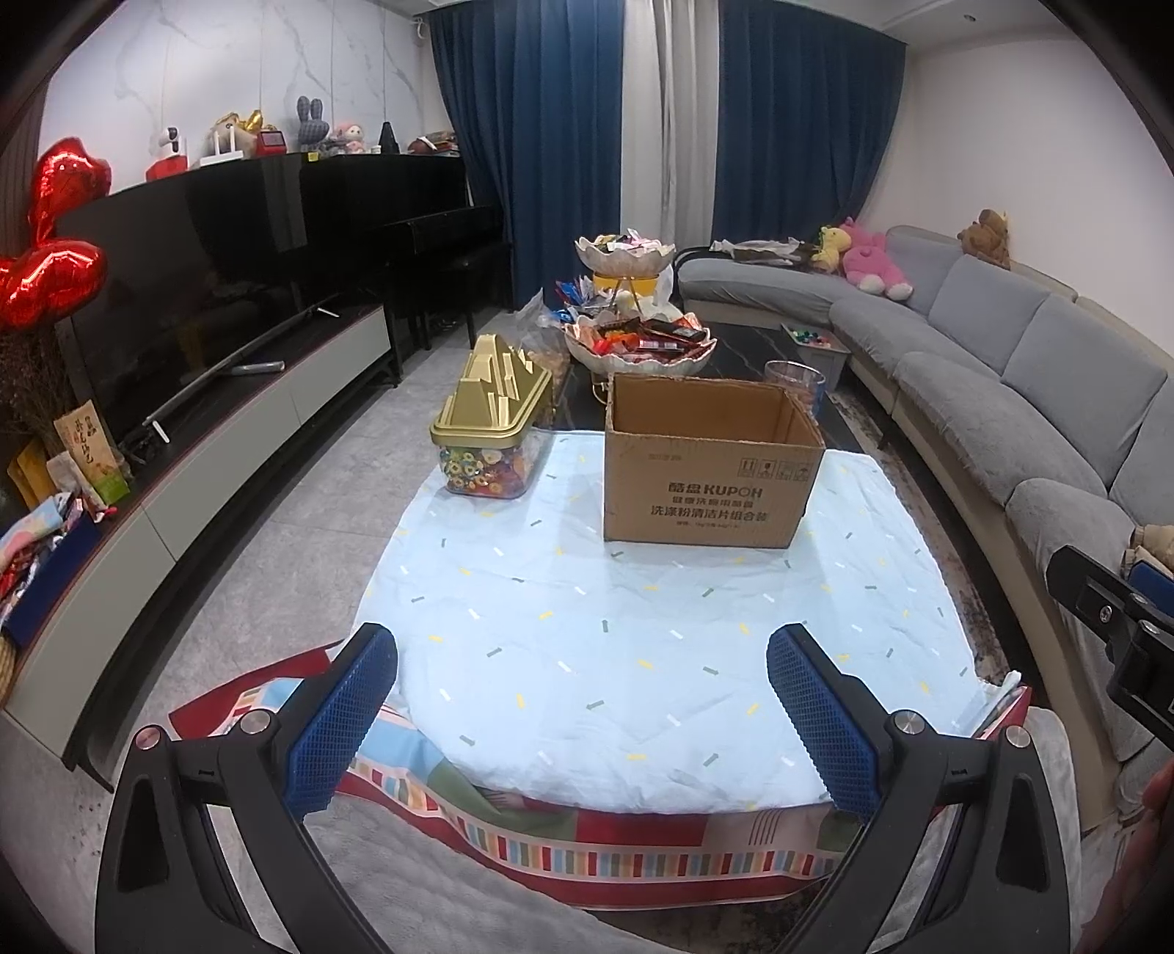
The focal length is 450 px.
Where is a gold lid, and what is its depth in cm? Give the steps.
Position in the image: (495, 402)
Opposite edges: (457, 384), (530, 423)
Size in the image = √((530 - 457)² + (423 - 384)²) = 83 px
Actual size ≈ 10.4 cm
Depth = focal length · actual size / size in the image = 450 · 10.4 / 83 = 56.4 cm
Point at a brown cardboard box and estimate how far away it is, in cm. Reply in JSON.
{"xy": [703, 461], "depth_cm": 44.6}
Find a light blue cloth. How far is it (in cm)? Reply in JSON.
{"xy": [569, 667], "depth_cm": 40.2}
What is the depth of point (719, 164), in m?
2.09
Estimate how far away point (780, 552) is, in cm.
51.0
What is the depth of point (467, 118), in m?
2.04
